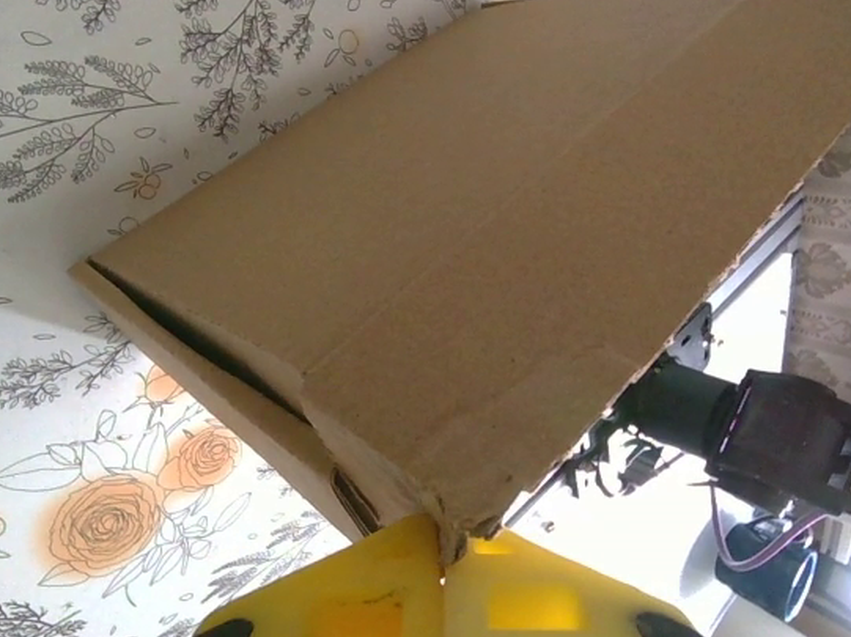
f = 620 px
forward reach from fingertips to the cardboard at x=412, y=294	3.1 centimeters
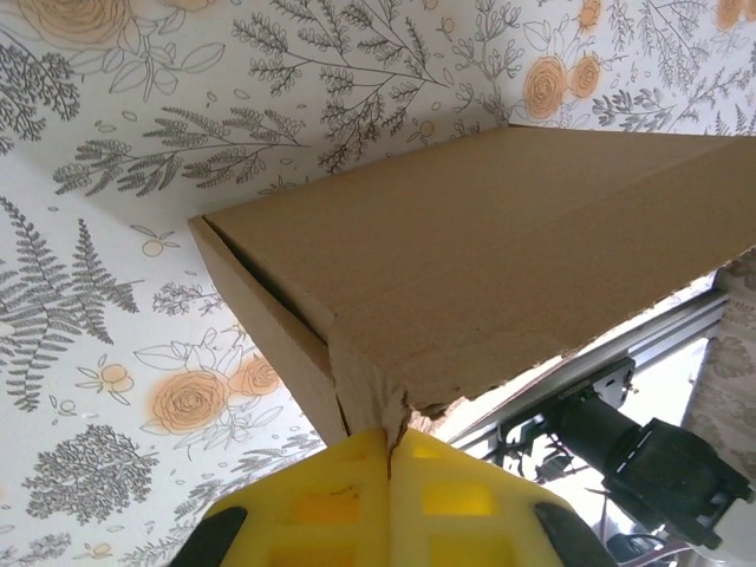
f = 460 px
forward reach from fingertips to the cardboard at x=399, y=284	3.5 centimeters
